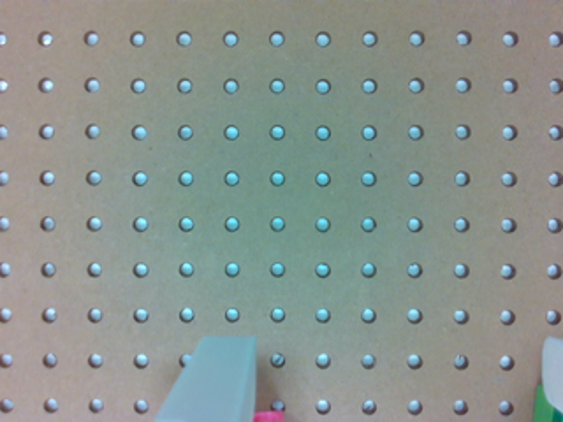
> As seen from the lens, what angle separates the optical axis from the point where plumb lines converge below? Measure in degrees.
2°.
